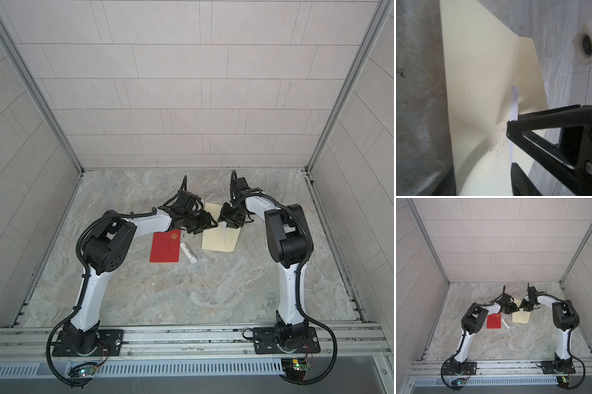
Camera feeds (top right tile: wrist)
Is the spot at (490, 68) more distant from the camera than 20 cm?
no
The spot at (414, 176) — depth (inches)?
Estimated at 2.6 in.
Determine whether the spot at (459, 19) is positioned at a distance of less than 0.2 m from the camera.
yes
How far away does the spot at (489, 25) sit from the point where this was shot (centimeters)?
Maybe 10.1 cm.
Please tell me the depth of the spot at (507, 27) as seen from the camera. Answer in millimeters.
About 127 mm from the camera.
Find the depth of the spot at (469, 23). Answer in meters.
I'd estimate 0.082 m.
